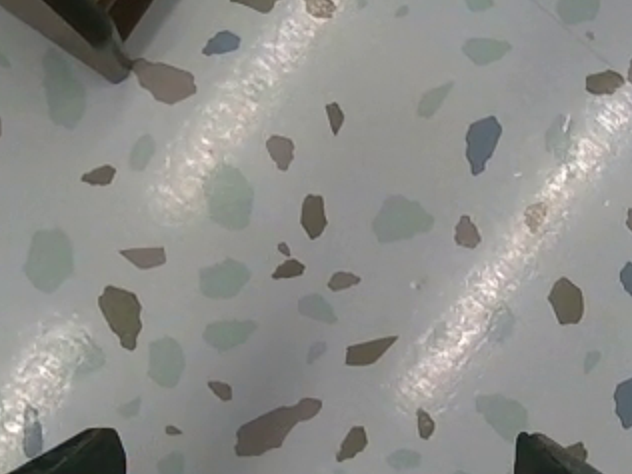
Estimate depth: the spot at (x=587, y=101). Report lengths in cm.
About 26.4 centimeters

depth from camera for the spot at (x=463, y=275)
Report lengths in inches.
About 10.2 inches

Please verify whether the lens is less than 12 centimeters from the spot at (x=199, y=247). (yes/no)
No

